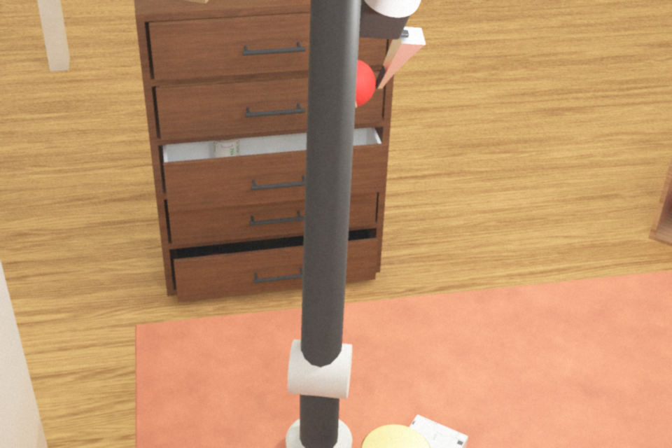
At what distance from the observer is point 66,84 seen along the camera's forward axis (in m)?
3.334

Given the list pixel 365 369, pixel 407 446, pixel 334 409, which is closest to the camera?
pixel 407 446

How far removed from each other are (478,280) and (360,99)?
1385 millimetres

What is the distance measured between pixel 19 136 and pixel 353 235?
124.5 cm

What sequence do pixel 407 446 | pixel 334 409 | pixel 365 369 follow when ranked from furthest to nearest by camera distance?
pixel 365 369, pixel 334 409, pixel 407 446

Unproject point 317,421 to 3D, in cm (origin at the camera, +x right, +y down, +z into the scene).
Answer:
(-2.2, 23.4, 107.6)

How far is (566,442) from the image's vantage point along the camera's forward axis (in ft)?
3.860

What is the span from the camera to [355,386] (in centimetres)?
124.7

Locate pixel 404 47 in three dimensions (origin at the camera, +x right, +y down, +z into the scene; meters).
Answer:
(0.086, -0.221, 1.140)

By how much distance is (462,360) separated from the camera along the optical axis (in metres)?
1.292

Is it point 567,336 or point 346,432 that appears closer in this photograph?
point 346,432

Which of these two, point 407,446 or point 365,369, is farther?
point 365,369

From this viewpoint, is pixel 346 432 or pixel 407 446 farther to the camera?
pixel 346 432

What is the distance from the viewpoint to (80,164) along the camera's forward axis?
114.51 inches

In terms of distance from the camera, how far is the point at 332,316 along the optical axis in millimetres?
997

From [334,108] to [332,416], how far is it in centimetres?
39.4

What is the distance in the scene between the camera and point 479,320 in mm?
1359

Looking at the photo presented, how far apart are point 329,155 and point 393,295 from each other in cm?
156.2

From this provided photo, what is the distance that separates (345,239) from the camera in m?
0.965

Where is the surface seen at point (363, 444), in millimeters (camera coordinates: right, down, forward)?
(31, 244, 1004)

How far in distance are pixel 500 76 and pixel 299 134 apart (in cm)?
141.3

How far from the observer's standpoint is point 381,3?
104.0cm

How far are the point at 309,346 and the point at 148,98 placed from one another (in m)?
1.191
